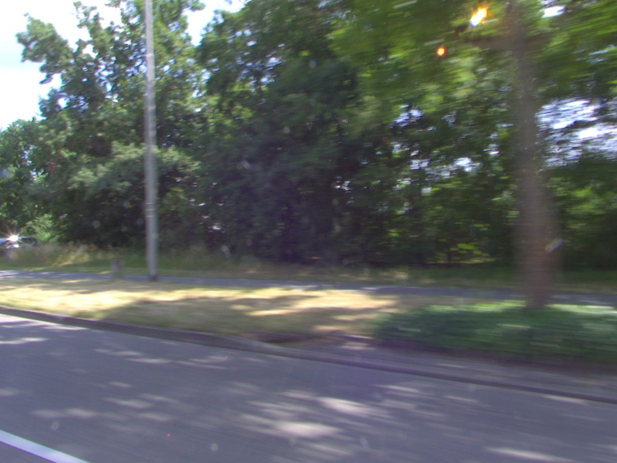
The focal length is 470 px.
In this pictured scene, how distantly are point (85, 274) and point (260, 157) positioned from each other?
840 centimetres

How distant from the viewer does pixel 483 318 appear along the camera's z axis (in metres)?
6.71

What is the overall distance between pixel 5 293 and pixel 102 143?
18316 millimetres

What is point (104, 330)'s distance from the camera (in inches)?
332

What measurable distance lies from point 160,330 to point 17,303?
16.1 ft

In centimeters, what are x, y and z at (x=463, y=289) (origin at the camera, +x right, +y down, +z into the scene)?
(391, 140, 1197)

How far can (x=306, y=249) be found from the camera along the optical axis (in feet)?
59.4

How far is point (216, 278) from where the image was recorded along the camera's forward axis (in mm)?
15995

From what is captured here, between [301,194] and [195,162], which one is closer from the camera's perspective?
[301,194]

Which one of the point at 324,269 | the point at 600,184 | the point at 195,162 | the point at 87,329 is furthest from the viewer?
the point at 195,162

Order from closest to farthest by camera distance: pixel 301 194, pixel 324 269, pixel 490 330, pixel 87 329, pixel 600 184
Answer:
pixel 490 330
pixel 87 329
pixel 600 184
pixel 324 269
pixel 301 194

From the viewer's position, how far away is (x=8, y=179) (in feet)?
170

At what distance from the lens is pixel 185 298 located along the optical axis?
35.4ft

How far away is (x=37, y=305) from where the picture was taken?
10.2m

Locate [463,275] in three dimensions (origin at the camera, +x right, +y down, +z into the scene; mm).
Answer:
(4678, 1295, 14338)

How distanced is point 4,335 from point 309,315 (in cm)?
525

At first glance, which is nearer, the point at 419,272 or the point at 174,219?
the point at 419,272

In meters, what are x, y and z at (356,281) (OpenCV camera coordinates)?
(1.40, 1.43, 13.91)

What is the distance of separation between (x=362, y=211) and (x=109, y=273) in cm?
1036

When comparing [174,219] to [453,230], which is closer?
[453,230]

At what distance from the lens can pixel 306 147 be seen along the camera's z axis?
16.5m

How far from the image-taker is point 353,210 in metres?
18.6

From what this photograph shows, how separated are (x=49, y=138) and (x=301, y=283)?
55.1 feet
